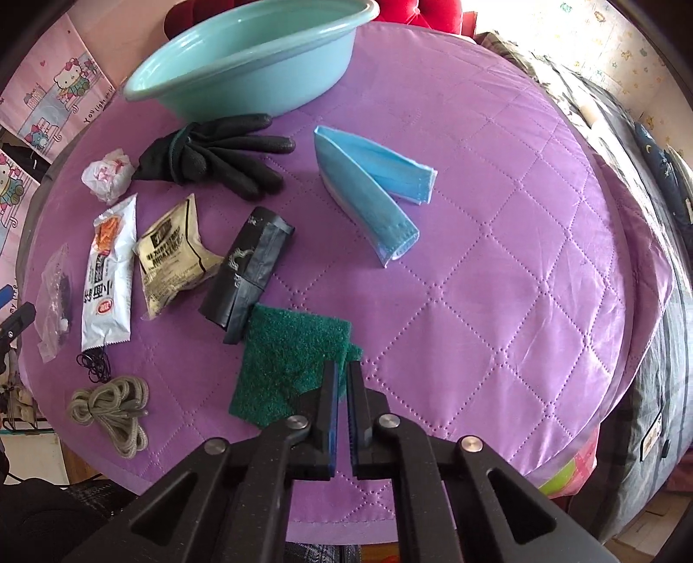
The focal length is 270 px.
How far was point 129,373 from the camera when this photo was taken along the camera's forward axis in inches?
6.38

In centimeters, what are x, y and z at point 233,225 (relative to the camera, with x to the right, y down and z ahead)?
(-8.2, -5.7, 18.4)

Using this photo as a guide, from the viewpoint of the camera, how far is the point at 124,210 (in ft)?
0.579

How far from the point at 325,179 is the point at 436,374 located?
0.142m

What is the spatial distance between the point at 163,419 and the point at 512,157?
13.96 inches

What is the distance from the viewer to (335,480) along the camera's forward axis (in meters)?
0.137

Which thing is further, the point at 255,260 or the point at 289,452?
the point at 255,260

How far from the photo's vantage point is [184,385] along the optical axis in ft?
0.518

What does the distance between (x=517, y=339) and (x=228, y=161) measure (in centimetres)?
23.9

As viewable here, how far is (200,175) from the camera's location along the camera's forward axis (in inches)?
6.85

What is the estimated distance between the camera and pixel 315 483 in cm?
13.8

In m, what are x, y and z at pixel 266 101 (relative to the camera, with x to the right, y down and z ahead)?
(-0.063, -0.166, 0.169)

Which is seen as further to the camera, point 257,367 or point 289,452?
point 257,367

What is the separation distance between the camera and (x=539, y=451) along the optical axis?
0.125 metres

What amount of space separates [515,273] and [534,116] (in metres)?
0.215

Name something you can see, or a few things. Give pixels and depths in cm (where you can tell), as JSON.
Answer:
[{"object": "teal basin", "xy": [243, 56]}, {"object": "beige packet", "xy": [173, 256], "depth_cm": 16.7}, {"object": "purple quilt", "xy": [498, 282], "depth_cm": 15.1}, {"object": "black roll", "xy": [247, 269], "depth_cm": 14.4}]

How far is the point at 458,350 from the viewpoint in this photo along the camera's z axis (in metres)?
0.146

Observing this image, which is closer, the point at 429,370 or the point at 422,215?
the point at 429,370
